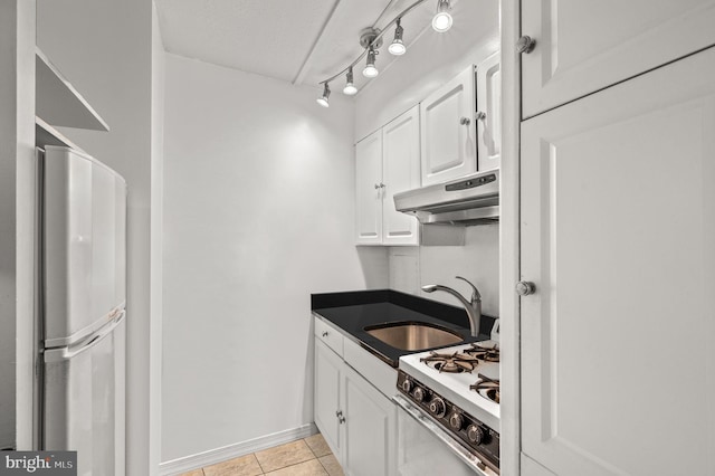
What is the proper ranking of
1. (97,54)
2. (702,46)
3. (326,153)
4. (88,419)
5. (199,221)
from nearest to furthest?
(702,46), (88,419), (97,54), (199,221), (326,153)

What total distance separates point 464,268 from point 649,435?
1385 mm

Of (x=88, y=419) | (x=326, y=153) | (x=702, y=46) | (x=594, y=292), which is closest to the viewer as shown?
(x=702, y=46)

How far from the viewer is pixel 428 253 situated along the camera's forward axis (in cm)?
223

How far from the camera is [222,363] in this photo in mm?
2133

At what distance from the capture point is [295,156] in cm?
237

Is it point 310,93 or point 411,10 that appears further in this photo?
point 310,93

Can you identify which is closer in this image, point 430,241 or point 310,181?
point 430,241

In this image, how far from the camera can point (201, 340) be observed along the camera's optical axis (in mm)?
2080

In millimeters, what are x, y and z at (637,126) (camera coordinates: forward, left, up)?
(576, -497, 197)

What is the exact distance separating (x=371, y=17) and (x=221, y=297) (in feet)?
6.13

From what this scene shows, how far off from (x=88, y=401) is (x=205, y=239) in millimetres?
1250

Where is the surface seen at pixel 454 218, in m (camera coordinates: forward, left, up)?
(1.61, -0.48, 0.10)

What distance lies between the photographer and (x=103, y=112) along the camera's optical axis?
149 centimetres

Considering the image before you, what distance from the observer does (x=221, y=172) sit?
84.4 inches

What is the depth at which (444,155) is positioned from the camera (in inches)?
62.6

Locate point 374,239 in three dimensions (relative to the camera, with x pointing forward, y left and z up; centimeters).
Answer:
(228, -12, -1)

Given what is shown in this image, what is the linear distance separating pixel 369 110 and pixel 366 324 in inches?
60.0

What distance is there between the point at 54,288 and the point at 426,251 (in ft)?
6.24

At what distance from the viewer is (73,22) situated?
1450 mm

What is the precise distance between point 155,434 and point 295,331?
96 centimetres

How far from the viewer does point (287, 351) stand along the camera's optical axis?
233 centimetres

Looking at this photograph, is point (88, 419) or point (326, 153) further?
point (326, 153)
